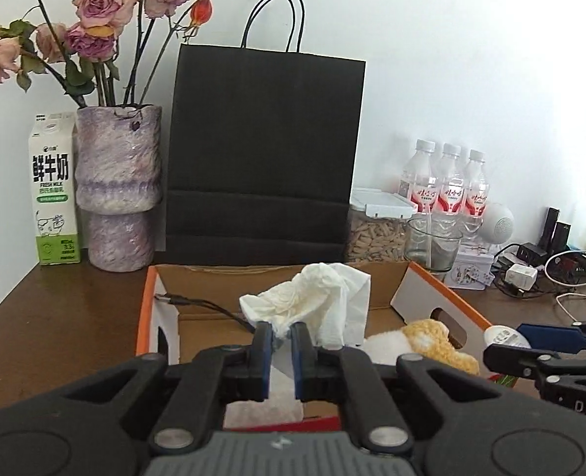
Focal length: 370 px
How far do you reckon the yellow-white plush toy @ (x=423, y=340) is from the milk carton @ (x=52, y=192)? I need it in cm. A rough figure will do.

Straight line: 53 cm.

Along the camera's viewing axis, how much farther is the milk carton @ (x=52, y=192) than the yellow-white plush toy @ (x=423, y=340)? I need it in cm. A rough figure will do.

Roughly 13 cm farther from the camera.

Is it the surface at (x=583, y=156) or the orange-and-white cardboard box @ (x=148, y=305) that's farther from the camera?

The surface at (x=583, y=156).

Is the separation between the surface at (x=393, y=191) and the camera under 140 cm?

yes

farther from camera: the surface at (x=424, y=388) or the surface at (x=372, y=178)?

Probably the surface at (x=372, y=178).

Give me the depth of the surface at (x=423, y=419). I need it in cm. A rough figure will do.

The camera is 7 cm from the surface at (x=423, y=419).

For the log: distance between the orange-and-white cardboard box @ (x=148, y=305) and the surface at (x=393, y=191)? I need it in cm. A rough figure will do.

I get 49 cm.

Is the surface at (x=361, y=410) in excess of 11 cm from the lens?

no

